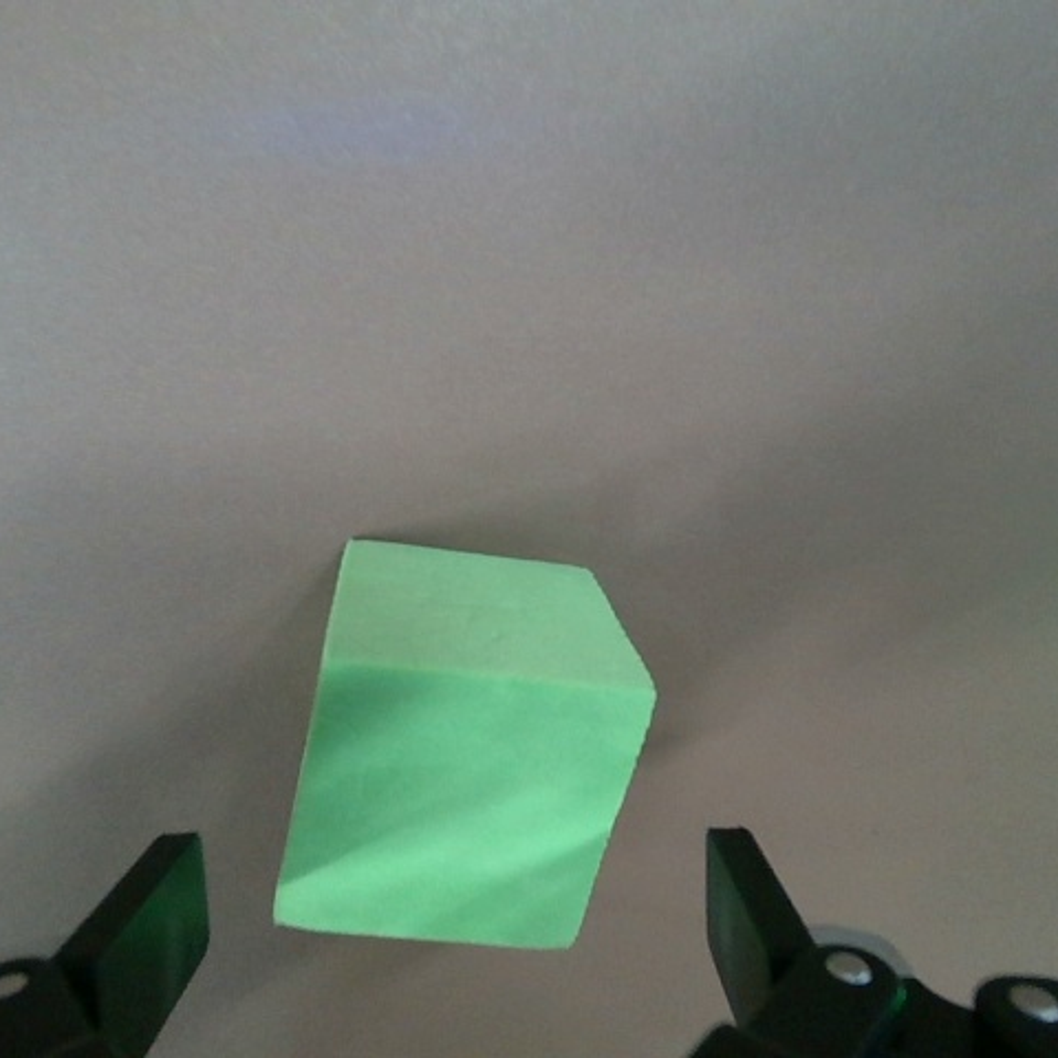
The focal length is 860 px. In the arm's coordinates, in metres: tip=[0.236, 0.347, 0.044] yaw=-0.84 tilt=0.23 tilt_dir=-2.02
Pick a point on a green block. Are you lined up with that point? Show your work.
Green block: at (466, 752)
Where the gripper would land: (458, 842)
Gap right in the image ≈ 0.001 m
Gap up in the image ≈ 0.028 m
Image right, in the arm's axes = (cos(yaw), sin(yaw)) = (cos(-0.84), sin(-0.84)) = (0.667, -0.745)
Image up, in the arm's axes = (-sin(yaw), cos(yaw)) = (0.745, 0.667)
Move = gap right × image right + gap up × image up = 0.001 × (0.667, -0.745) + 0.028 × (0.745, 0.667) = (0.022, 0.018) m
New position = tip + move = (0.236, 0.347) + (0.022, 0.018) = (0.258, 0.365) m
Length of the move = √(0.022² + 0.018²) = 0.028 m
Lined up (within 0.02 m)? 0.028 ≥ 0.02, so no
